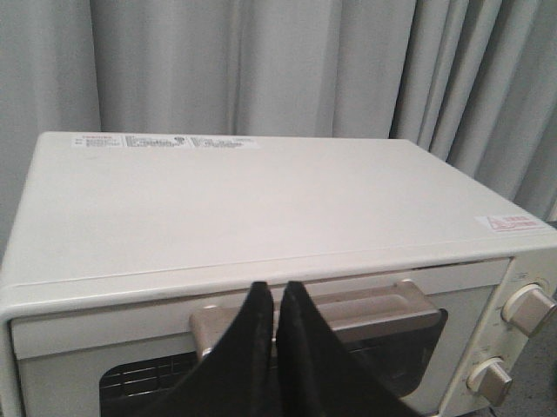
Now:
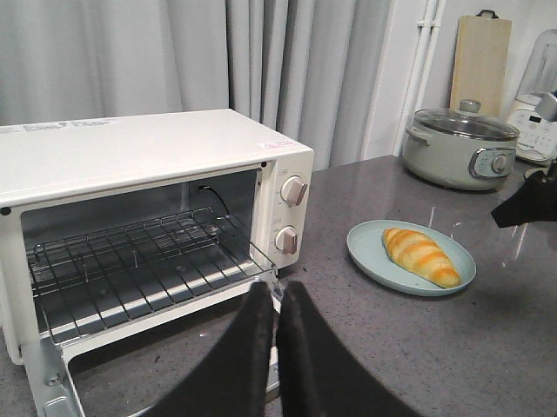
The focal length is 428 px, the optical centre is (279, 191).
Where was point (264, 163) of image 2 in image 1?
[488, 258]
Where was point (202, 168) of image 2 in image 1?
[391, 262]
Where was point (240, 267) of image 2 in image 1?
hidden
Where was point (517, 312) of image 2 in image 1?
out of view
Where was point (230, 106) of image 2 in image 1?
[390, 131]
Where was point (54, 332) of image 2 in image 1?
out of view
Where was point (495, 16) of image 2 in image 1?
out of view
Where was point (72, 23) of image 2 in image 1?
[217, 1]
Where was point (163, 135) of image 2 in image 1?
[318, 179]
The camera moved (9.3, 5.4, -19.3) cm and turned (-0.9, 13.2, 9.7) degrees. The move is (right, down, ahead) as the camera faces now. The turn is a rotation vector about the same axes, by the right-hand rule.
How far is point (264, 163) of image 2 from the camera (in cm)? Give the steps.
Match in image 1: (488, 258)
Lens distortion: small
Corrected for the turn = (488, 258) rotated by (0.9, -13.2, -9.7) degrees = (383, 221)
Parallax in x = 383 - 264 = 119 px
Pixels from centre = 383 - 279 = 104 px
Depth = (focal length * move right - pixels from centre * move ahead) / parallax = (428 * 9.3 - 104 * (-19.3)) / 119 = (3980.4 - (-2007.2)) / 119 = 5987.6 / 119 = 50.3 cm
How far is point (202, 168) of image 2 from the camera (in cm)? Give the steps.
Match in image 1: (391, 262)
Lens distortion: small
Corrected for the turn = (391, 262) rotated by (0.9, -13.2, -9.7) degrees = (300, 242)
Parallax in x = 300 - 202 = 98 px
Pixels from centre = 300 - 279 = 21 px
Depth = (focal length * move right - pixels from centre * move ahead) / parallax = (428 * 9.3 - 21 * (-19.3)) / 98 = (3980.4 - (-405.3)) / 98 = 4385.7 / 98 = 44.8 cm
